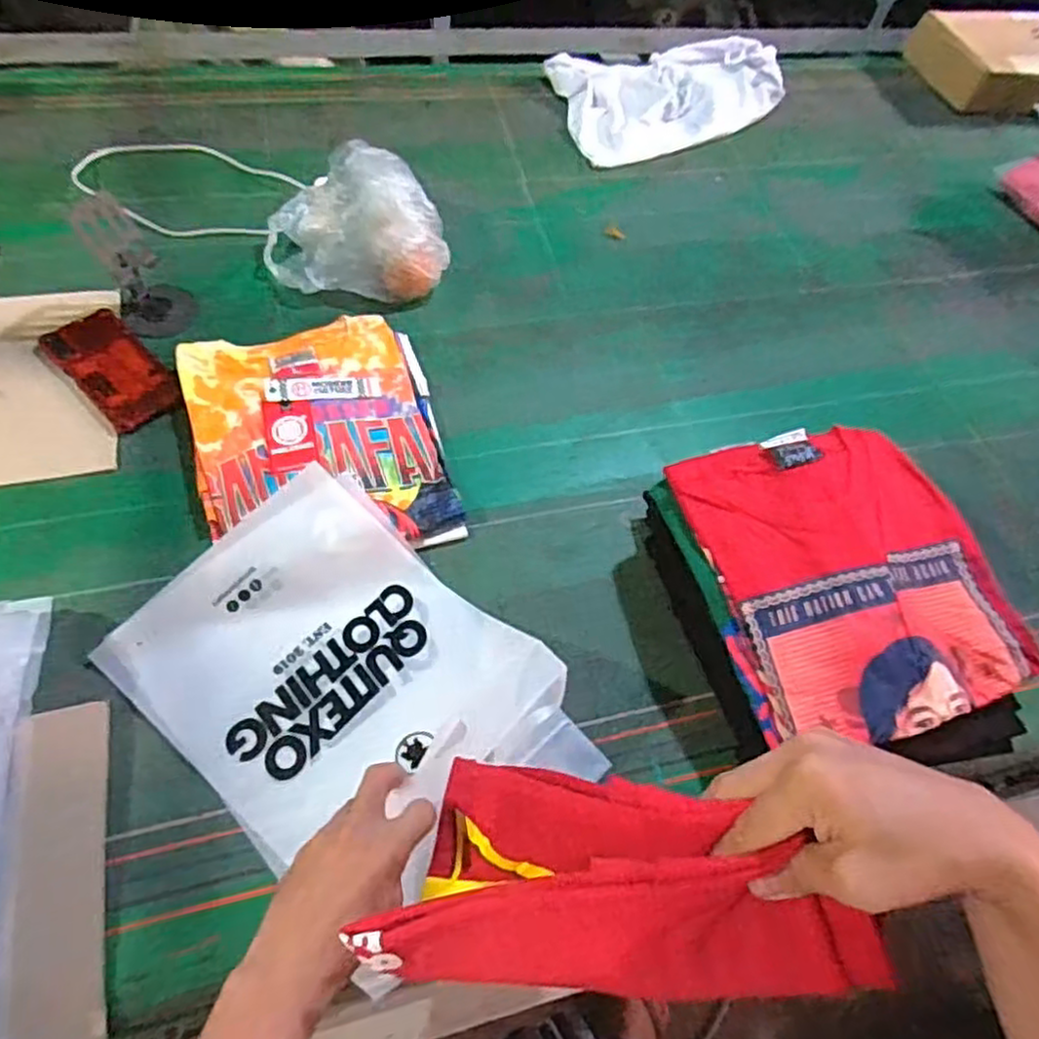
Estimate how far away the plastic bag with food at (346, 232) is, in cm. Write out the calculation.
Opposite edges: (263, 253), (450, 253)
Physical span ≈ 22.3 cm
Apparent span = 450 - 263 = 187 px
Focal length ≈ 710 px
Distance from the camera = focal length * physical span / apparent span = 710 * 22.3 / 187 = 84.7 cm
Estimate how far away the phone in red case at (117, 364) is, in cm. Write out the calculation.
Opposite edges: (69, 323), (159, 417)
Physical span ≈ 13.7 cm
Apparent span = sqrt((159 - 69)^2 + (417 - 323)^2) = 130 px
Distance from the camera = focal length * physical span / apparent span = 710 * 13.7 / 130 = 74.8 cm
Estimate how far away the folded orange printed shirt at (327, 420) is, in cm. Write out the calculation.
Opposite edges: (177, 346), (465, 537)
Physical span ≈ 35.1 cm
Apparent span = sqrt((465 - 177)^2 + (537 - 346)^2) = 346 px
Distance from the camera = focal length * physical span / apparent span = 710 * 35.1 / 346 = 72.0 cm
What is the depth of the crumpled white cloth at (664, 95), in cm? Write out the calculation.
Opposite edges: (553, 92), (781, 69)
Physical span ≈ 36.9 cm
Apparent span = sqrt((781 - 553)^2 + (92 - 69)^2) = 229 px
Distance from the camera = focal length * physical span / apparent span = 710 * 36.9 / 229 = 114.4 cm
